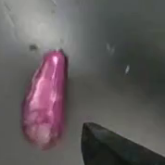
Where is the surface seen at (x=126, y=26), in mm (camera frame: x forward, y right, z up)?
(180, 23, 31)

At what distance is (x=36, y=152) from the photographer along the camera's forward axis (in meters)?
0.195

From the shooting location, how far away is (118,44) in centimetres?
18.2

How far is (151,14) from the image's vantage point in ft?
0.586

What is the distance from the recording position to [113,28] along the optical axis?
0.181 metres

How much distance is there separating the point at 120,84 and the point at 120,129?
0.026 m

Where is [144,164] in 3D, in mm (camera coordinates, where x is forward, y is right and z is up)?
(79, 14, -20)

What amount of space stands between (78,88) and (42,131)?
0.116 ft

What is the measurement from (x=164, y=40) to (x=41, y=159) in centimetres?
10.1

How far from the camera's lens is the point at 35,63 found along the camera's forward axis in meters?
0.187

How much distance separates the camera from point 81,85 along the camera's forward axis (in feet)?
0.613

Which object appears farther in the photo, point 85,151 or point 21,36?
point 21,36

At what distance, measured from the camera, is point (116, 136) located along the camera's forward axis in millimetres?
98

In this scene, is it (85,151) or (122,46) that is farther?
(122,46)

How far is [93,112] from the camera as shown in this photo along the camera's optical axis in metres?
0.189

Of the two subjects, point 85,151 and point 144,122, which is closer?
point 85,151

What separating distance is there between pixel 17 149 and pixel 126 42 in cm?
9.5

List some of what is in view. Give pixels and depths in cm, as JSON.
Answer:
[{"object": "purple eggplant", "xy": [44, 98], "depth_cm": 16.9}]
